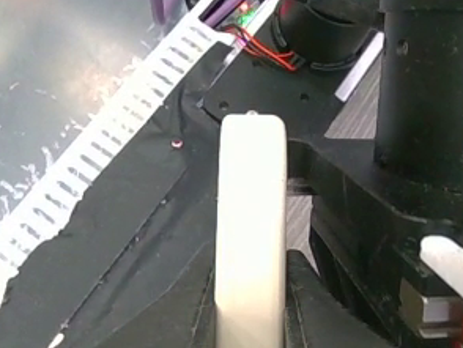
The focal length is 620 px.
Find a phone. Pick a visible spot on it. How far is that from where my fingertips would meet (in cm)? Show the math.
Where the fingertips would meet: pixel (250, 264), depth ≈ 14.9 cm
Phone: pixel (249, 191), depth ≈ 10.5 cm
Forward = object depth - fingertip depth = 10.5 - 14.9 = -4.4 cm
Right of the fingertips ≈ 0.1 cm
Down from the fingertips ≈ -1.8 cm
Straight-line distance = √(forward² + right² + down²) = √((-4.4)² + 0.1² + (-1.8)²) = 4.8 cm
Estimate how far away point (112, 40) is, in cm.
42.2
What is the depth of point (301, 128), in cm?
41.9
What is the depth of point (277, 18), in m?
0.42
